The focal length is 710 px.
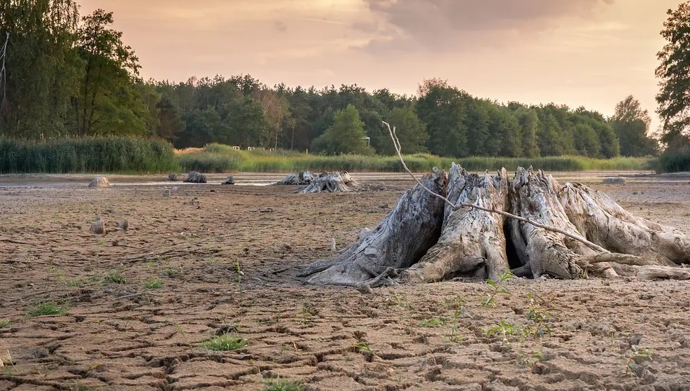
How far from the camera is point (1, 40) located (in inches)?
1704

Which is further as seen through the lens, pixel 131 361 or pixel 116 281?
pixel 116 281

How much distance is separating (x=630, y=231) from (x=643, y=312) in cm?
260

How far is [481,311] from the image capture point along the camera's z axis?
521 cm

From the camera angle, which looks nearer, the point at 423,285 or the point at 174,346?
the point at 174,346

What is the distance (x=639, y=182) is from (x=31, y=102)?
34258 millimetres

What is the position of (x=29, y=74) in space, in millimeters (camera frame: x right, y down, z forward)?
(-18746, -7172, 42673)

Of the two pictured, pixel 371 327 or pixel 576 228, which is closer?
pixel 371 327

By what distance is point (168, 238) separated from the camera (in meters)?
10.9

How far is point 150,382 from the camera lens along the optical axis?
3.72 metres

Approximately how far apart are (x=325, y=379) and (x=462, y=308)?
1.78 meters

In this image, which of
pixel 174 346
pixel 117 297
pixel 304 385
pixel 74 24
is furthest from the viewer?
pixel 74 24

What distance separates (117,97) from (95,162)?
2487 cm

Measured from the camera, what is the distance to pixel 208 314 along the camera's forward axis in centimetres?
544

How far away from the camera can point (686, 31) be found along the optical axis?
47169mm

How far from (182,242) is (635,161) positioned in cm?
6196

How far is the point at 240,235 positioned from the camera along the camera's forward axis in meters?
11.1

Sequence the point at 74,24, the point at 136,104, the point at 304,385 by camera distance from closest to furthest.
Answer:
the point at 304,385 < the point at 74,24 < the point at 136,104

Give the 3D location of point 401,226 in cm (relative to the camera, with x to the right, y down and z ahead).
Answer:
(59, 33, 741)

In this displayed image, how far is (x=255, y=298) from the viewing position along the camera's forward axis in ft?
19.9

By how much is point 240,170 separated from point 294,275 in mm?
36178

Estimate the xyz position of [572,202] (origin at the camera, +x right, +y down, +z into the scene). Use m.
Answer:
(2.44, 0.07, 7.60)

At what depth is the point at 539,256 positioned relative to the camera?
6.77 meters
